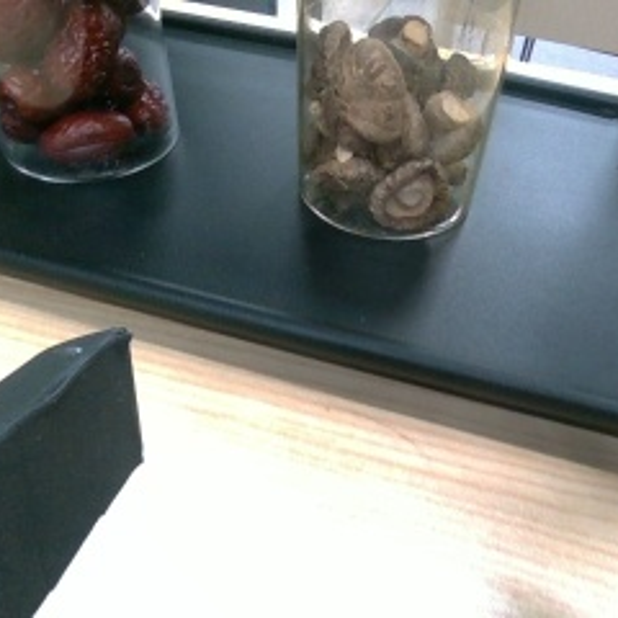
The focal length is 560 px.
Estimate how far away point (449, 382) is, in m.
0.15
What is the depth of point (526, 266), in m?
0.18
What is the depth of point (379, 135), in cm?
16.8
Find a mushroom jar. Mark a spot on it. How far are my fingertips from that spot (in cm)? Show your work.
Where the fingertips would meet: pixel (406, 341), depth ≈ 11.2 cm
Mushroom jar: pixel (402, 57), depth ≈ 15.4 cm
Ahead = object depth − fingertip depth = 15.4 − 11.2 = 4.2 cm
Right of the fingertips ≈ 0.3 cm
Down from the fingertips ≈ -7.6 cm
Straight-line distance = √(ahead² + right² + down²) = √(4.2² + 0.3² + (-7.6)²) = 8.7 cm
